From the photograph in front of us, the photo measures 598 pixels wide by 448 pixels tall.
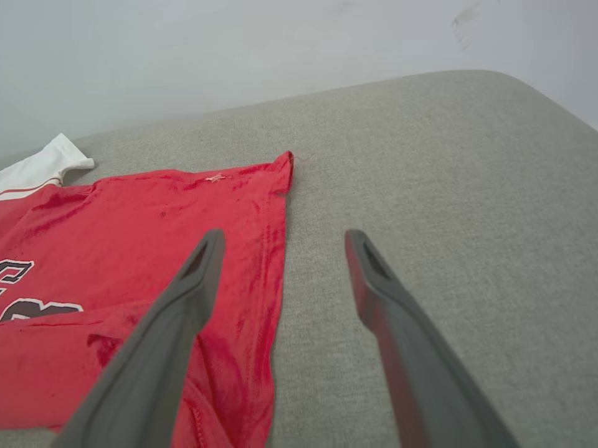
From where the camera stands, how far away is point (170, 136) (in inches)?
15.15

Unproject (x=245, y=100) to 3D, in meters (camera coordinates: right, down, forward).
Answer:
(-0.105, -0.242, 0.587)

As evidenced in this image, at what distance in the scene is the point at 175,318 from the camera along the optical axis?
0.07 meters

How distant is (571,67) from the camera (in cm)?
59.0

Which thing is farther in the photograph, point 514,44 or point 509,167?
point 514,44

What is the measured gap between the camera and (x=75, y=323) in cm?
19.9

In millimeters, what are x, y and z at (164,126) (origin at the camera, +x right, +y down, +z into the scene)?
(-191, -140, 419)

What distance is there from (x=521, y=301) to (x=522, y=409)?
0.06 metres

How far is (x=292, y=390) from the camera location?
17.1cm

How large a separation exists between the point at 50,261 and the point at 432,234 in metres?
0.31

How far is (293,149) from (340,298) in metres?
0.17

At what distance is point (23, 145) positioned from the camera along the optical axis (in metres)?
0.61

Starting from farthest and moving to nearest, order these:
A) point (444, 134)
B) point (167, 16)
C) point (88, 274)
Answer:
point (167, 16), point (444, 134), point (88, 274)

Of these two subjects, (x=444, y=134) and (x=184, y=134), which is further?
(x=184, y=134)

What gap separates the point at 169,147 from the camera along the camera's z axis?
0.36m

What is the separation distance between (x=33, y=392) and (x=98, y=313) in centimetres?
5.7

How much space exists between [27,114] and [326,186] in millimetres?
670

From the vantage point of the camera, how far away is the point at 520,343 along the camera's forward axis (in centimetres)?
17.5

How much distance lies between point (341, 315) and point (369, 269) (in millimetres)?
117

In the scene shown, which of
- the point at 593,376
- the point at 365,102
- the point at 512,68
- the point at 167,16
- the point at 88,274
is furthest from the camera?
the point at 512,68

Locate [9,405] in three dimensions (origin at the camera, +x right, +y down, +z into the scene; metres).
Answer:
(-0.177, 0.112, 0.169)

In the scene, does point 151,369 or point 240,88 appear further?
point 240,88

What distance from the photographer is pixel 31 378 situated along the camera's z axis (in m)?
0.18
